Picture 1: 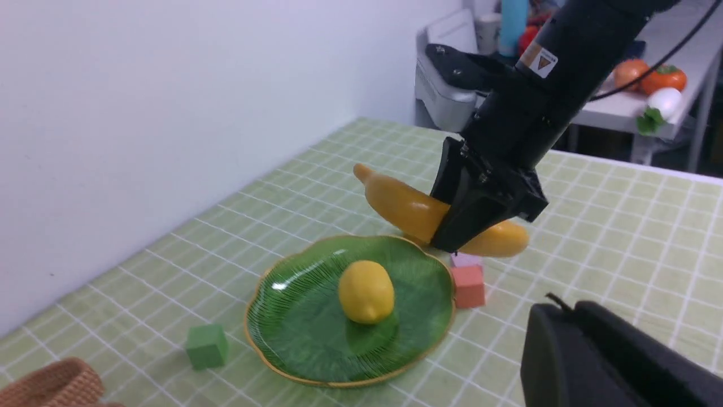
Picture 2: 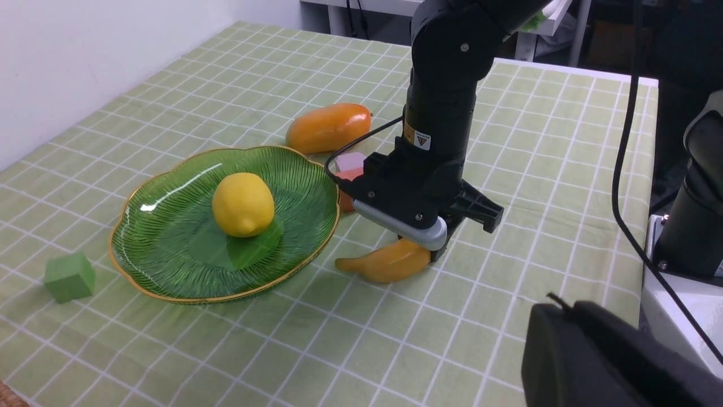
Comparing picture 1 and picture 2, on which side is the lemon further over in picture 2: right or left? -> left
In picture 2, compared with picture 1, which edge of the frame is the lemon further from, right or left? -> right
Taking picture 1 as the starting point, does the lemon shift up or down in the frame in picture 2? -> up
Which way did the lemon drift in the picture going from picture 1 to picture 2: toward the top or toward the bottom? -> toward the top
